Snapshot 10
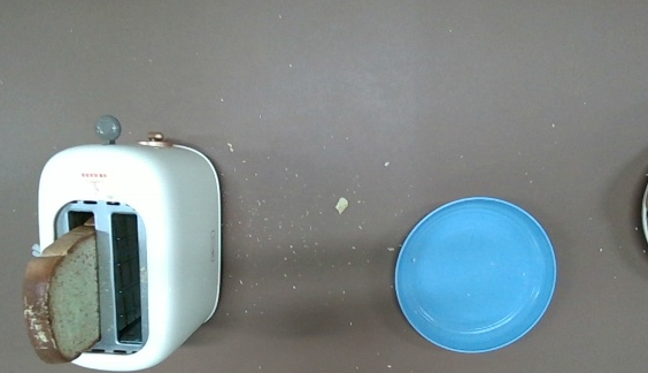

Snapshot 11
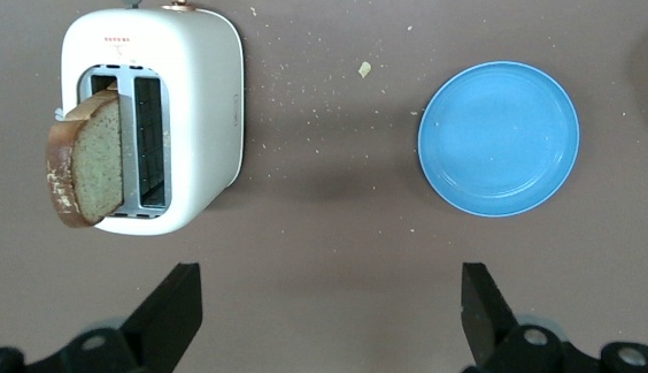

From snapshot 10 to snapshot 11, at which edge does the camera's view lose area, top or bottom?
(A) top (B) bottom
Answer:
A
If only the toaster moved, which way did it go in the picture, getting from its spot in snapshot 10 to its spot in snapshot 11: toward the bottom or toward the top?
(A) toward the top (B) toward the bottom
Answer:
A
